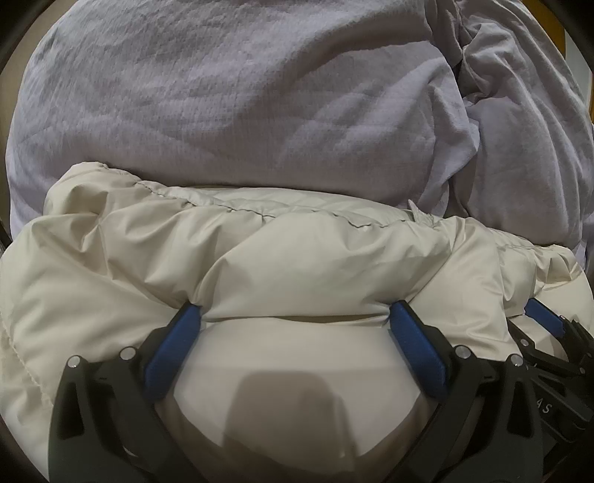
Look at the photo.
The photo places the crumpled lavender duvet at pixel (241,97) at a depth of 101 millimeters.
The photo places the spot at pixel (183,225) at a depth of 94 millimeters.
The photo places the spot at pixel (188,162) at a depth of 117 millimeters.
